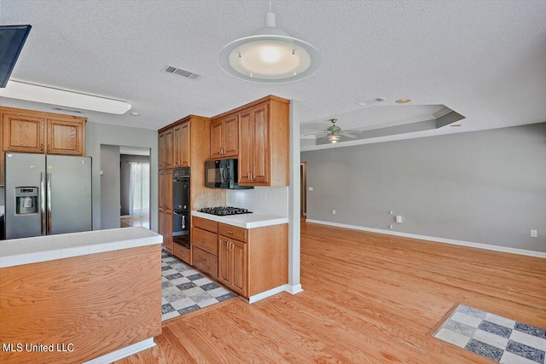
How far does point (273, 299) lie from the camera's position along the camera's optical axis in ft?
9.72

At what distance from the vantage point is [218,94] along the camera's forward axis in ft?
9.77

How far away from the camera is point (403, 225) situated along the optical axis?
20.7ft

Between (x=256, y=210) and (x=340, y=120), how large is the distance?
2737 millimetres

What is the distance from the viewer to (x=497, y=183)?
502 centimetres

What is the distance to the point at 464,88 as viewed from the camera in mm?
2766

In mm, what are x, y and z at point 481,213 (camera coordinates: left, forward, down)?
(-4114, 5195, 623)

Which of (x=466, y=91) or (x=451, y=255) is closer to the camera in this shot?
(x=466, y=91)

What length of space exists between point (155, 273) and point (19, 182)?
257cm

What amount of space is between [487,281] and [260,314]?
313 cm

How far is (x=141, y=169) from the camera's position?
31.3ft

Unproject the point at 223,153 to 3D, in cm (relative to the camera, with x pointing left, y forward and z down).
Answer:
(73, 387, -43)

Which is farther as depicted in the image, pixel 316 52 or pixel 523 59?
pixel 523 59

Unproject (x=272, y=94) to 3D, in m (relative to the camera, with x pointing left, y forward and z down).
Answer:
(0.00, 2.98, -0.99)

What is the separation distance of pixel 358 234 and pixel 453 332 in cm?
433

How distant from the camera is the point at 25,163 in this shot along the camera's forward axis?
331 centimetres

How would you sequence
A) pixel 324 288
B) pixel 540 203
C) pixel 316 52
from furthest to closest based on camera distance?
pixel 540 203
pixel 324 288
pixel 316 52

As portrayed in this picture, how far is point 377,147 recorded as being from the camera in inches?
267

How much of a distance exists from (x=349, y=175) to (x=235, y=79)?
5555mm

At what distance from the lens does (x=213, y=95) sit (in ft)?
9.86

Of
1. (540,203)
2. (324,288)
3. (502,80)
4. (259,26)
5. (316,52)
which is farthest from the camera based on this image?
(540,203)

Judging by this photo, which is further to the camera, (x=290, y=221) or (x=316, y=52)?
(x=290, y=221)

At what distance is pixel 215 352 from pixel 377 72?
8.89 ft
